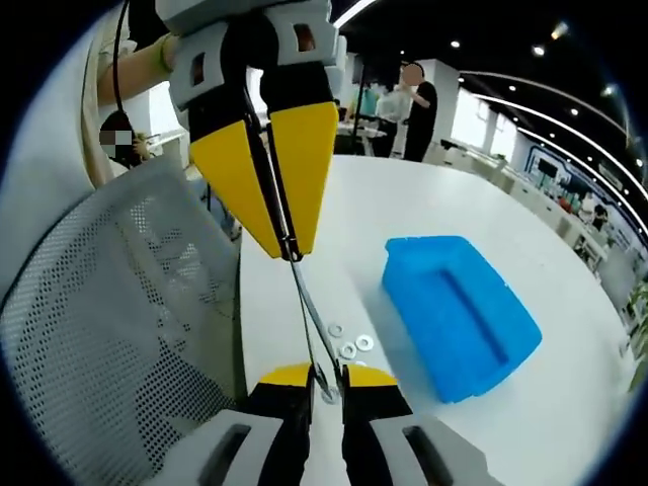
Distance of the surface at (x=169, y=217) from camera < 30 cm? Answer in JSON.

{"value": true}

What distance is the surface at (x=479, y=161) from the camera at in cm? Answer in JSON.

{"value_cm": 209.5}

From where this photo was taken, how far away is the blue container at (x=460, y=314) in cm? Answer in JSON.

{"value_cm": 20.2}

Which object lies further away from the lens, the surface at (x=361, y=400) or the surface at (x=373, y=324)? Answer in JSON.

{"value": "surface at (x=373, y=324)"}

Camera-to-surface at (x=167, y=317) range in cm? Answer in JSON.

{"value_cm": 13.8}

